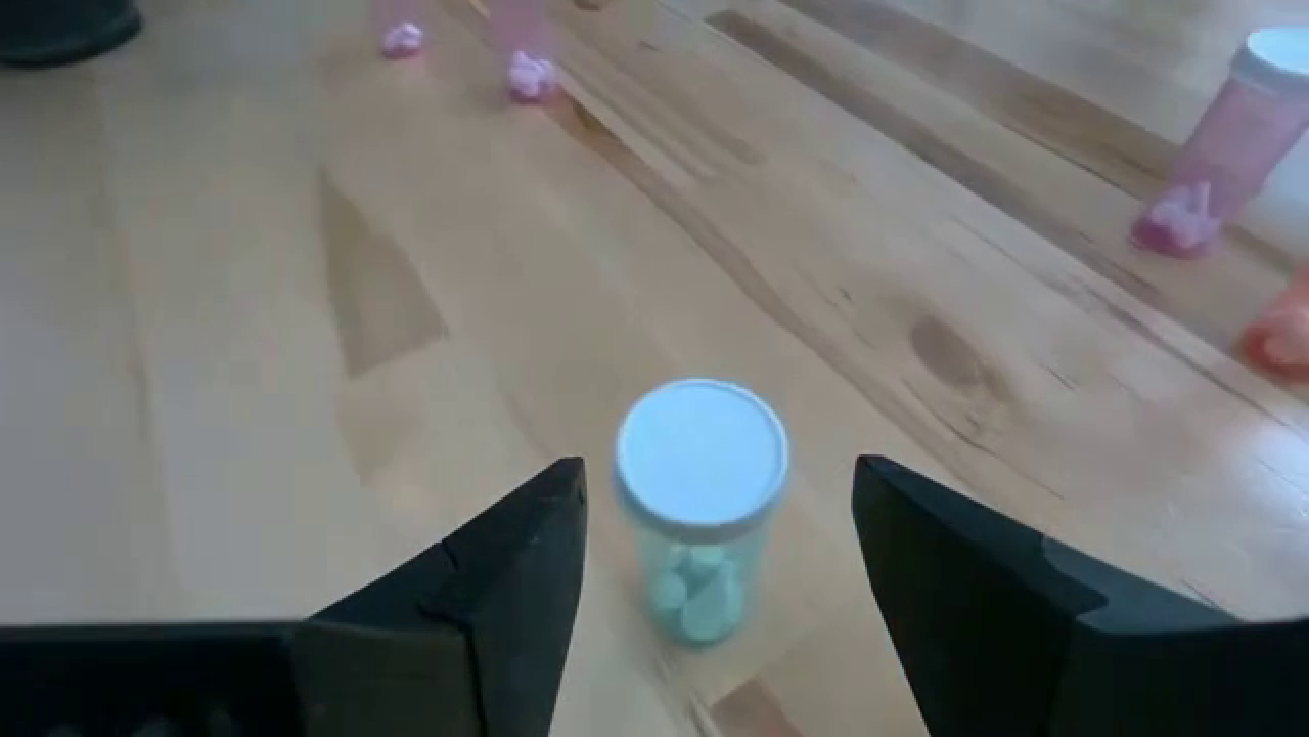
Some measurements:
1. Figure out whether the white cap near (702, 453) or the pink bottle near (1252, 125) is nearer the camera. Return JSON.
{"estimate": "white cap"}
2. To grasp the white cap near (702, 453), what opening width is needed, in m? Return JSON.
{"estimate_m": 0.026}
